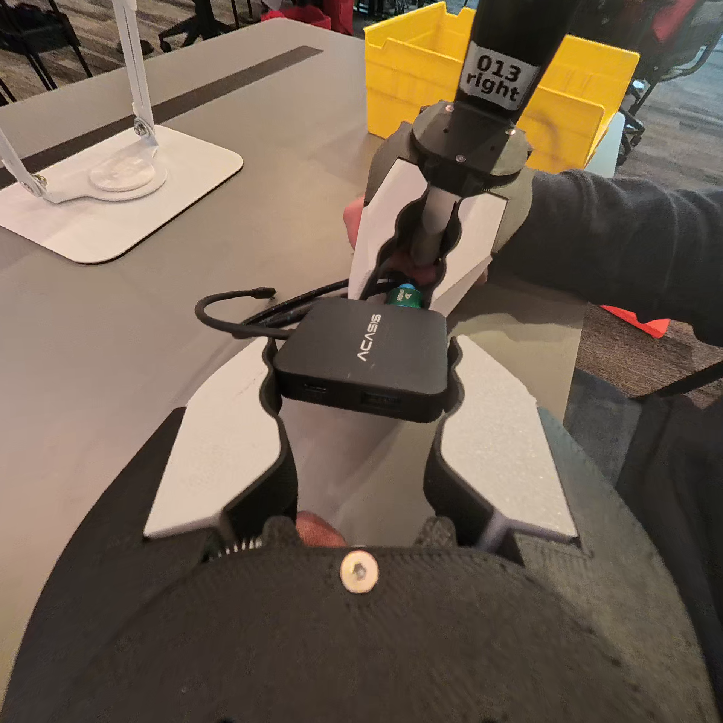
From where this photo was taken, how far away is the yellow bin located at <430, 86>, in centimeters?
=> About 34.9 cm from the camera.
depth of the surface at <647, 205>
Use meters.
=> 0.245 m, roughly.
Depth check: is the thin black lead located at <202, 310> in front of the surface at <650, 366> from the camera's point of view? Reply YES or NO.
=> YES
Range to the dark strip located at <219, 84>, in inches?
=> It's 19.1 in away.
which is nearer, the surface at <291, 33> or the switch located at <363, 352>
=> It's the switch located at <363, 352>.
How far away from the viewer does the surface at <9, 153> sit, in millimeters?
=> The depth is 257 mm.
